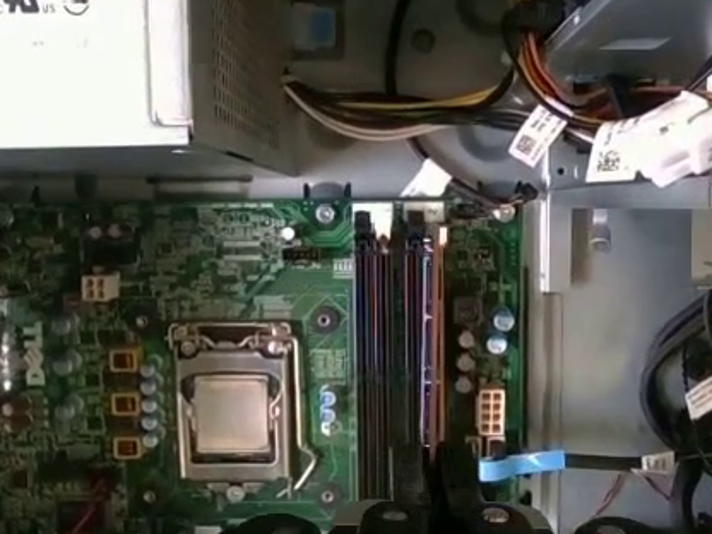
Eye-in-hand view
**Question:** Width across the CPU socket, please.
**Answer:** 5.0 cm

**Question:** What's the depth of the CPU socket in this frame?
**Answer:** 27.6 cm

